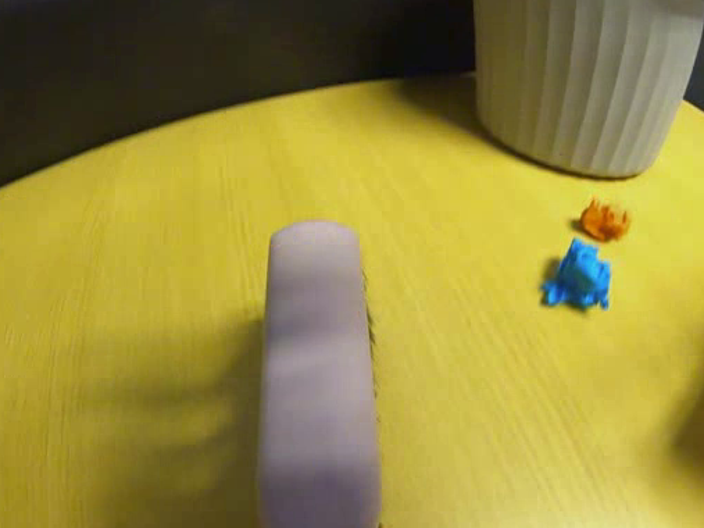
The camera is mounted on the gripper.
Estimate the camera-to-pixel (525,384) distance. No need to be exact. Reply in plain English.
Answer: In camera coordinates, pixel (525,384) has a depth of 202 mm.
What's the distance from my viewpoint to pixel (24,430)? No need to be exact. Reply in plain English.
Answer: The distance between the lens and pixel (24,430) is 193 mm.
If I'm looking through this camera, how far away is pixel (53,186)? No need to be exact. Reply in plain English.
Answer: The estimated depth of pixel (53,186) from the camera is 375 mm.
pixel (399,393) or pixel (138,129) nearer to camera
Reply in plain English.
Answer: Looking at pixel (399,393) and pixel (138,129), the camera sits closer to pixel (399,393).
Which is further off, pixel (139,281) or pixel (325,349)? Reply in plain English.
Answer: In terms of distance to the camera, between pixel (139,281) and pixel (325,349) the larger belongs to pixel (139,281).
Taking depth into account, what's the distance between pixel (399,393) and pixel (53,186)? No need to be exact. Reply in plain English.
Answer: Pixel (399,393) and pixel (53,186) sit about 404 mm from each other.
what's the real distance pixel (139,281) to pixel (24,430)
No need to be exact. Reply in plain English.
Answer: The actual distance between pixel (139,281) and pixel (24,430) is close to 134 mm.
